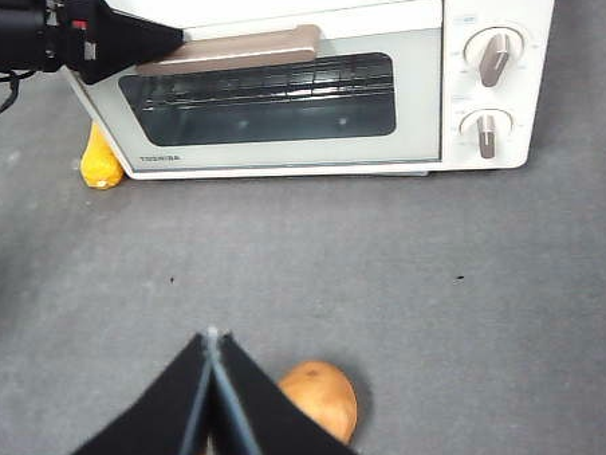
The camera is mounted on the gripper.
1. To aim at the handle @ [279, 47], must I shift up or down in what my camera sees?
Up
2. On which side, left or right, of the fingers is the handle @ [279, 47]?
Right
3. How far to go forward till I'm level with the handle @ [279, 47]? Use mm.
313mm
